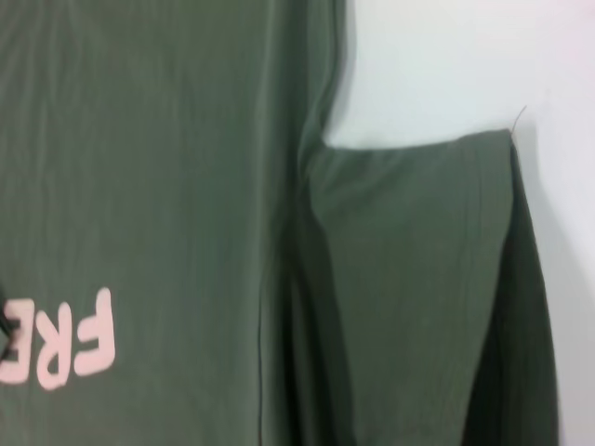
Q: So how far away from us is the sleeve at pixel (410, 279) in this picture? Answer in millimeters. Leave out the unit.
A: 246
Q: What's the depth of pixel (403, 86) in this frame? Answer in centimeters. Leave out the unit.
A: 26.7
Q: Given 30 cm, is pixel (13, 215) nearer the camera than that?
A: No.
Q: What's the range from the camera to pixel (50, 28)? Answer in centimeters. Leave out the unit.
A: 43.3
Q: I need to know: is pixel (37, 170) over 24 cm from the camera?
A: Yes.
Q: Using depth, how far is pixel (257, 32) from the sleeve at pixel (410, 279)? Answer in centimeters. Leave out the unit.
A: 16.7
